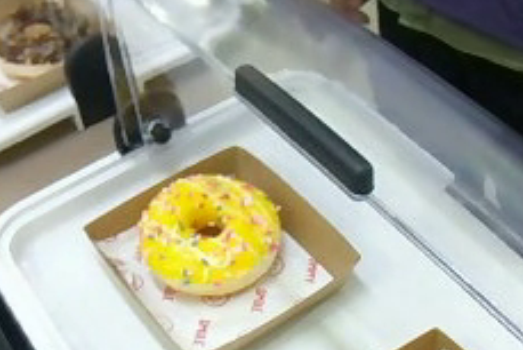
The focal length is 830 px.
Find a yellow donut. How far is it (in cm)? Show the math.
Location: (213, 227)
Edges: (140, 234), (279, 234)
Span in pixels = 279 − 140 = 139 px
Physical span ≈ 9.2 cm
Distance from the camera = focal length × physical span ÷ span in pixels = 830 × 9.2 ÷ 139 = 54.9 cm
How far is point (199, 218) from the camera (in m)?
0.551
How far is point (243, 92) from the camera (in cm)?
37.9
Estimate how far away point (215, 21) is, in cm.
45.6
